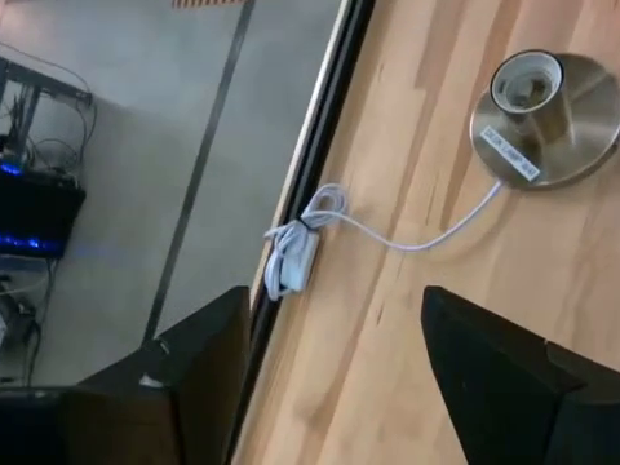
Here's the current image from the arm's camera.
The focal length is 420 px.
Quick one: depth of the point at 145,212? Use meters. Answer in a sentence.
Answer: The depth of the point at 145,212 is 2.14m.
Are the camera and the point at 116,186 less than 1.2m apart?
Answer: no
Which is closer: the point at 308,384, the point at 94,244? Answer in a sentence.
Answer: Of the point at 308,384 and the point at 94,244, nearest the camera position is the point at 308,384.
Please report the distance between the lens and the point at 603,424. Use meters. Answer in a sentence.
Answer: The depth at the point at 603,424 is 0.05m.
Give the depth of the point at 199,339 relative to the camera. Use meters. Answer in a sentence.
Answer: The camera sees the point at 199,339 at a depth of 0.07m.
